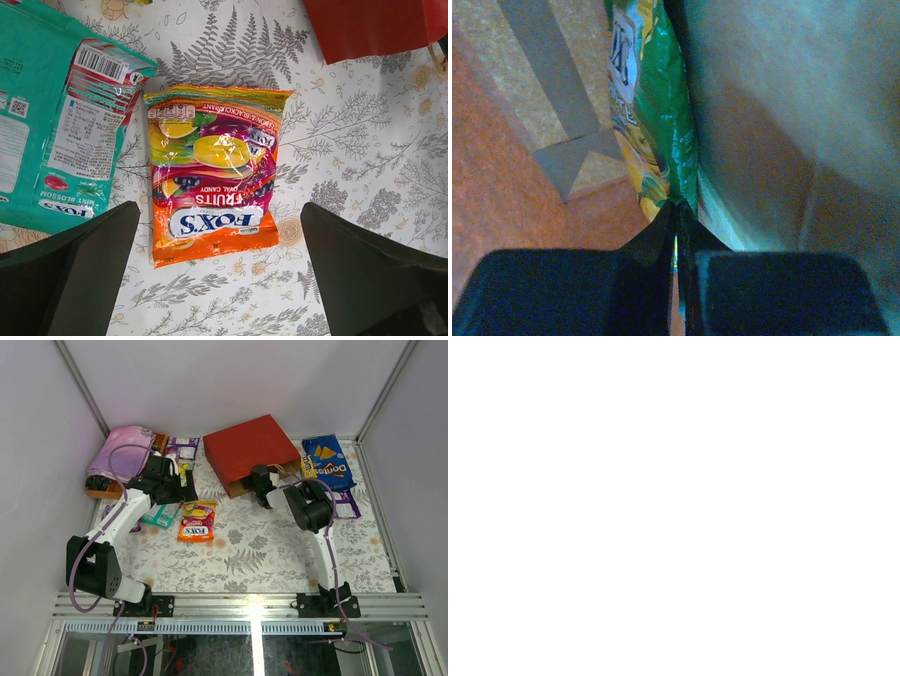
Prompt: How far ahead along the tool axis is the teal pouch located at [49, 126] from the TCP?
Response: around 78 mm

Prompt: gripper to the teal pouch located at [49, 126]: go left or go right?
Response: left

